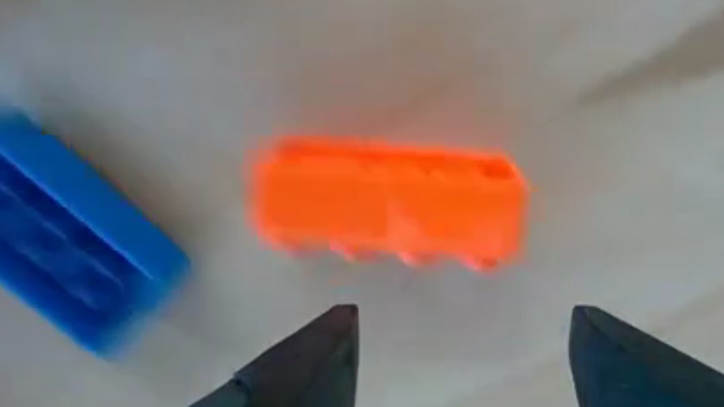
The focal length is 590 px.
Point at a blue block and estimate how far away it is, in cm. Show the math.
Position in the image: (40, 233)
Edge pixels: (3, 285), (93, 167)
Size in pixels = √((93 − 3)² + (285 − 167)²) = 148 px
Real size ≈ 3.8 cm
Distance = focal length × real size / size in pixels = 590 × 3.8 / 148 = 15.1 cm
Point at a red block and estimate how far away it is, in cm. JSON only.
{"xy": [389, 202], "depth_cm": 13.3}
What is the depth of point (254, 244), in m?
0.171
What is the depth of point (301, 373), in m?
0.077
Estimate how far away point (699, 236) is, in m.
0.167
